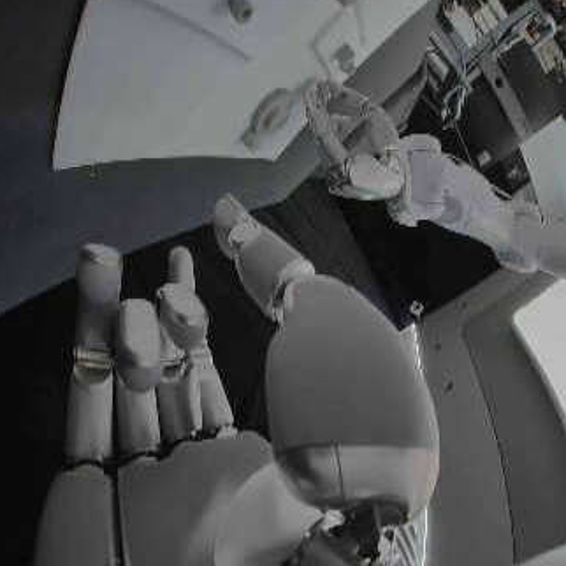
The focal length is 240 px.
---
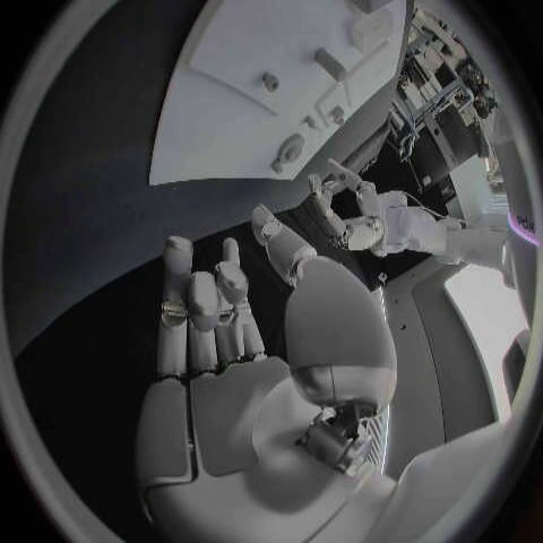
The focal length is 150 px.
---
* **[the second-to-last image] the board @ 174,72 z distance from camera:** 13.6 cm.
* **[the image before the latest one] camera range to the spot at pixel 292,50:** 20.5 cm.
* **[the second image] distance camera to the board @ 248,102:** 12.8 cm.
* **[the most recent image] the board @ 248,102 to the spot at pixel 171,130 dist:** 8.5 cm.
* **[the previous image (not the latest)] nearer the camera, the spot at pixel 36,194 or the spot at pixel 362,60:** The spot at pixel 36,194.
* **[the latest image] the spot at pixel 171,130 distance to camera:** 10.2 cm.
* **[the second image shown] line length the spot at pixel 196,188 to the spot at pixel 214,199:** 6.3 cm.
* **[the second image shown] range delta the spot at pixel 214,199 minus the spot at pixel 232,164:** 5.4 cm.
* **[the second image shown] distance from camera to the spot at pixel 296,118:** 19.9 cm.
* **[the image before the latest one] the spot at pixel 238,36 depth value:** 14.0 cm.
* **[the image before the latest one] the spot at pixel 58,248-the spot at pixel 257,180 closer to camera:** The spot at pixel 58,248.
